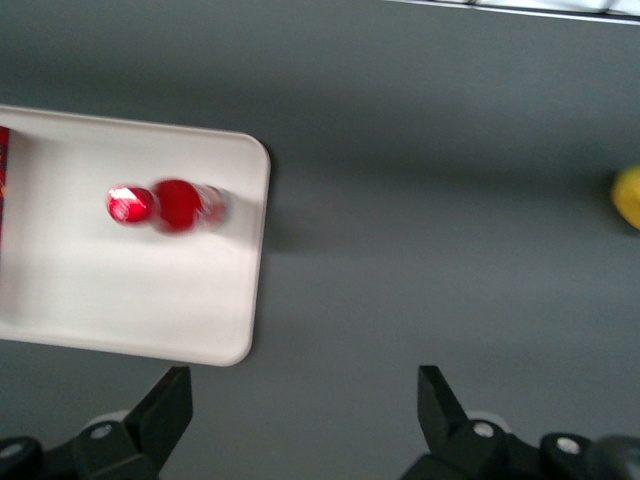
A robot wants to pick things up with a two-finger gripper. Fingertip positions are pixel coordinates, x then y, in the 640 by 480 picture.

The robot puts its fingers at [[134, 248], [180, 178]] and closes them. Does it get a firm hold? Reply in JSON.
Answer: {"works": true}

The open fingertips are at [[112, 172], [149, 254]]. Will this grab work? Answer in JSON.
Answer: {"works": true}

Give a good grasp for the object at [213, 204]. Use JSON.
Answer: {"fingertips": [[158, 239], [160, 174]]}

